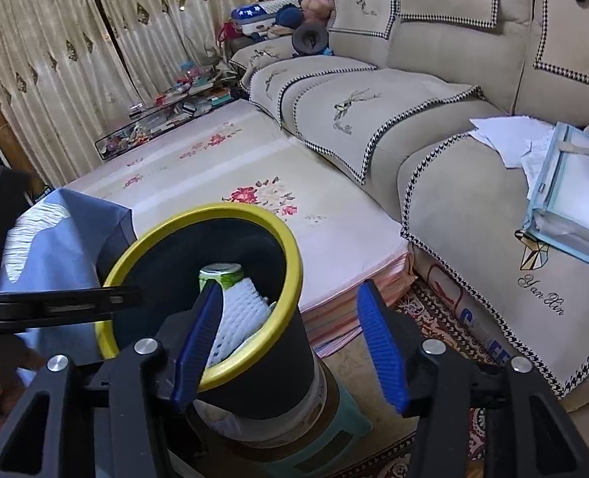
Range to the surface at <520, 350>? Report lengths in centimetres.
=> 46.1 centimetres
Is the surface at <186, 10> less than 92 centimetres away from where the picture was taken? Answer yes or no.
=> no
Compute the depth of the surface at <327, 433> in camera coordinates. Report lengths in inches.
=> 18.4 inches
